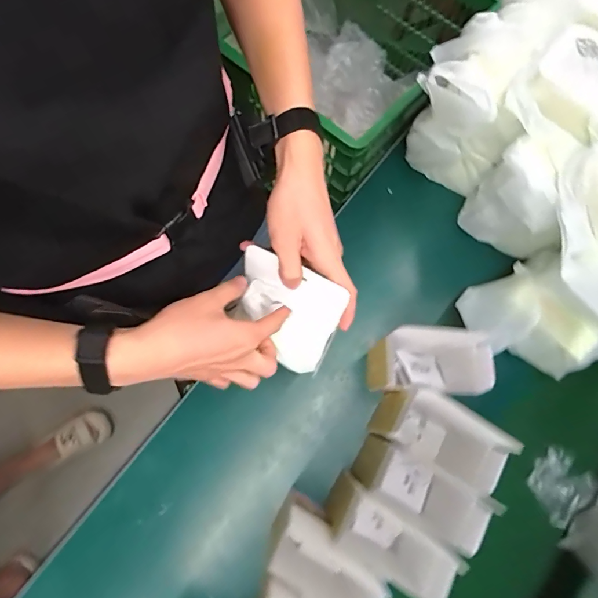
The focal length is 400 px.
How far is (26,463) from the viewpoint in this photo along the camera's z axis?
4.527ft

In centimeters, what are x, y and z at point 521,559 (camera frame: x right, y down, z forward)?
(35.1, 41.1, 62.4)

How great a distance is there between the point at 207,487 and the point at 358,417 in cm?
27.3

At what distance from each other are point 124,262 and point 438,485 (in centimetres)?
54.6

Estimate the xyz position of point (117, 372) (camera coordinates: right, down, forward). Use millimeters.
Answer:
(-147, 59, 320)

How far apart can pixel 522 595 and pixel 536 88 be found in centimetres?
73.6

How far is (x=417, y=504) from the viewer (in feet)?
1.957

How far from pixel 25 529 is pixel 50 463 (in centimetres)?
21.1

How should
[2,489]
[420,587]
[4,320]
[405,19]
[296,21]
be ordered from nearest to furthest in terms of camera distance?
[4,320] < [296,21] < [420,587] < [405,19] < [2,489]

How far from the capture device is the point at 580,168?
1.586ft

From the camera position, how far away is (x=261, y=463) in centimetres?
63.9

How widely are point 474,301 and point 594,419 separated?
27.9 centimetres

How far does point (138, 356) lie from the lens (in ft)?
1.076

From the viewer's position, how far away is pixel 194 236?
0.454 metres

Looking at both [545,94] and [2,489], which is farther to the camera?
[2,489]

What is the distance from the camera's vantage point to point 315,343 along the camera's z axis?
0.459 metres

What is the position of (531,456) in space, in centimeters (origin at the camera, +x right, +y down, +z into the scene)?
(38.2, 26.0, 65.0)

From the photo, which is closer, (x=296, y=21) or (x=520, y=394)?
(x=296, y=21)

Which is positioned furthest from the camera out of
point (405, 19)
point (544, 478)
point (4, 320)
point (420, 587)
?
point (405, 19)

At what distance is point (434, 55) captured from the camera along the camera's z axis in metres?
0.617

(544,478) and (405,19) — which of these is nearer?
(544,478)

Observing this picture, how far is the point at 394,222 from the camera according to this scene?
2.467 ft

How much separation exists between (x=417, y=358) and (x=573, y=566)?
1.211 ft
